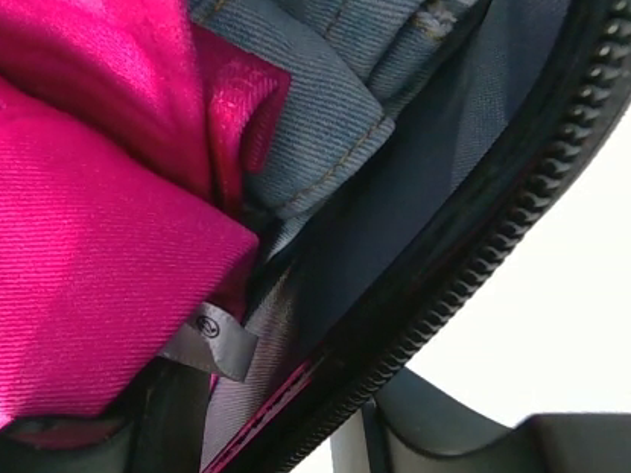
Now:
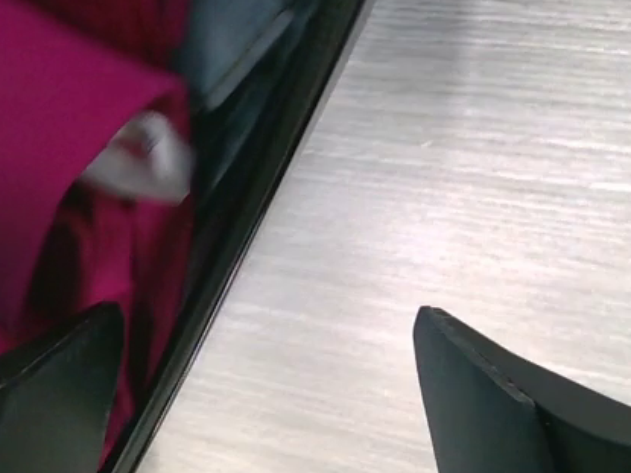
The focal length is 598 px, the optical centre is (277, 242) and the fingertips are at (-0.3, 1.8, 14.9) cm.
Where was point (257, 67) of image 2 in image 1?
[344, 182]
